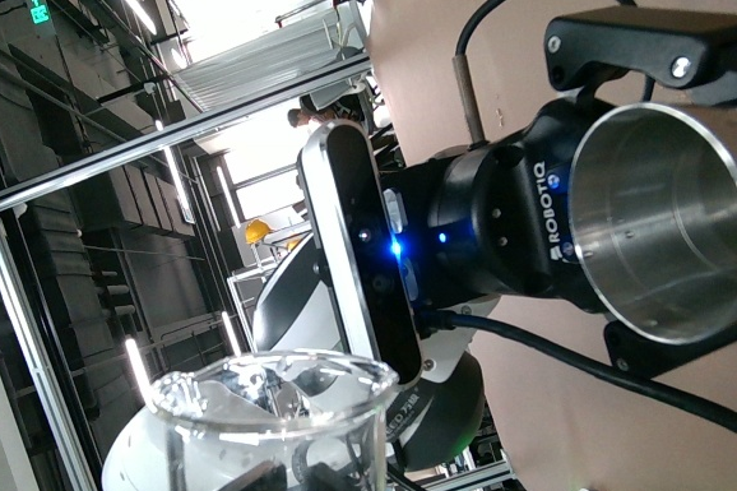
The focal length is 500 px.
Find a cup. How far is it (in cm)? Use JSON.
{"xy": [276, 434], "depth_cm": 9.4}
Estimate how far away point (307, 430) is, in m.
0.10
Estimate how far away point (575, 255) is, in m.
0.21
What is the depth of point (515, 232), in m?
0.23
